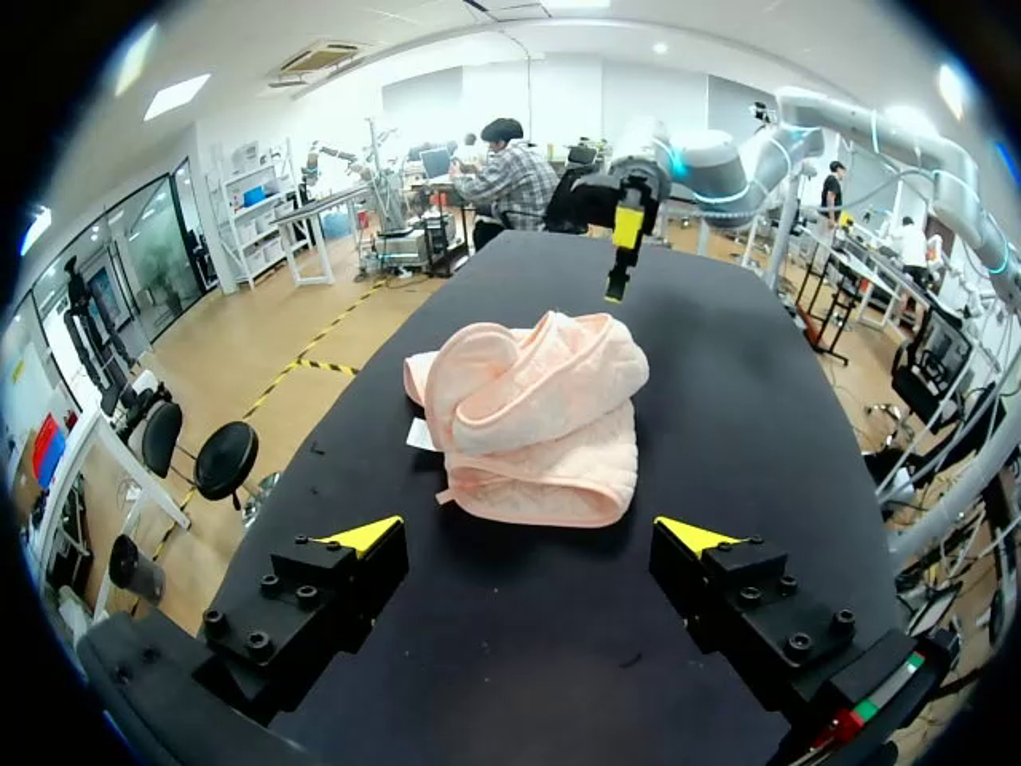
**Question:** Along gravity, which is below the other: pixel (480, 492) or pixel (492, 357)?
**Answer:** pixel (480, 492)

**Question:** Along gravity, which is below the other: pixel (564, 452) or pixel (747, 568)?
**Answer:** pixel (564, 452)

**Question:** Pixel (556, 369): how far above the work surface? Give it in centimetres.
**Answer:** 10

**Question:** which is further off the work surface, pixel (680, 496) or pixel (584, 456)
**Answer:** pixel (584, 456)

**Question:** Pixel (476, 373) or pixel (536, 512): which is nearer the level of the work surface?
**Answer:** pixel (536, 512)

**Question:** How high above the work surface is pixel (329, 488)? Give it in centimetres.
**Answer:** 0

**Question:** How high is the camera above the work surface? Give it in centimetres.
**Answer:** 26

